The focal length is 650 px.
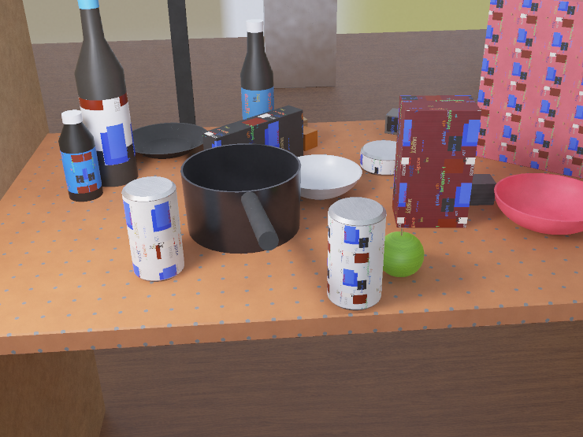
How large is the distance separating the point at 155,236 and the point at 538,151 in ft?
2.232

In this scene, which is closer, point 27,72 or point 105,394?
point 27,72

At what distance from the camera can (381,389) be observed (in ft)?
5.700

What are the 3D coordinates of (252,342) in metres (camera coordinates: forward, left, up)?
(1.918, 0.116, -0.366)

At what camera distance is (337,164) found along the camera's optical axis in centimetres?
109.0

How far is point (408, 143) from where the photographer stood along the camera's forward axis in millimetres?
883

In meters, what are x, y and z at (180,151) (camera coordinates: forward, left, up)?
(1.155, 0.199, 0.119)

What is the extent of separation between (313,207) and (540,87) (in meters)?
0.427

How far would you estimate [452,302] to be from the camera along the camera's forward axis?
30.80 inches

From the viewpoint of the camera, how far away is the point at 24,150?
1165 millimetres

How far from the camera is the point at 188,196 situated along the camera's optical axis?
0.886 meters

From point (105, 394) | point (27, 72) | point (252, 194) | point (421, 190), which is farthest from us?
point (105, 394)

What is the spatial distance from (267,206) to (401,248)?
18.6 centimetres

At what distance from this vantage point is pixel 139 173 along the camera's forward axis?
1129 mm

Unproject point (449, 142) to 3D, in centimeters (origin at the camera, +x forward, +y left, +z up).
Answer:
(88.0, -21.4, 10.4)

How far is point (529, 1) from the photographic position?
1.019 metres

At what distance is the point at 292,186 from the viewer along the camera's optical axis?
88.3 centimetres

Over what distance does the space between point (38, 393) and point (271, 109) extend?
0.671 metres

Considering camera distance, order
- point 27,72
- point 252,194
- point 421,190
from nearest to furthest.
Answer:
point 252,194
point 421,190
point 27,72

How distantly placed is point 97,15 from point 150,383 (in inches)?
43.28

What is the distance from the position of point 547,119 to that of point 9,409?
99.6 cm

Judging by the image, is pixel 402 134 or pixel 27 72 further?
pixel 27 72

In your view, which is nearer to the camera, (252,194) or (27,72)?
(252,194)
